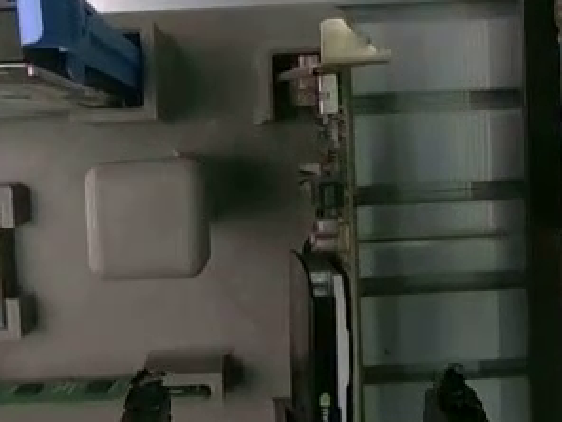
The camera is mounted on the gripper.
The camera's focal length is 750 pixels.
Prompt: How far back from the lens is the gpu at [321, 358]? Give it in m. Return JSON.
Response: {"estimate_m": 0.252}

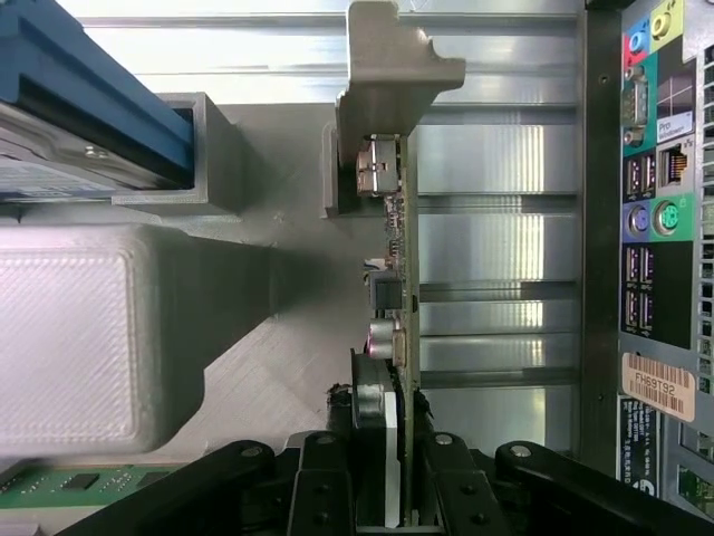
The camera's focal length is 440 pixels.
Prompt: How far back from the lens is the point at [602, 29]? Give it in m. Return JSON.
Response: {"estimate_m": 0.178}

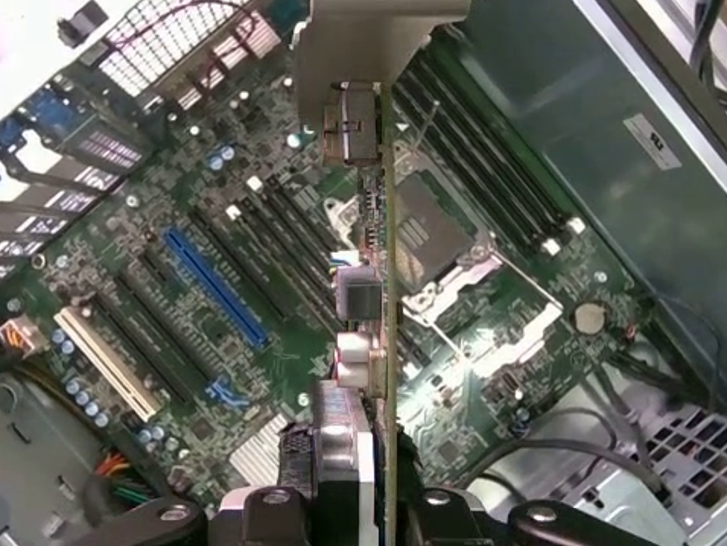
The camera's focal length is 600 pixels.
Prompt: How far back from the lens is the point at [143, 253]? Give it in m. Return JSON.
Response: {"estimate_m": 0.362}

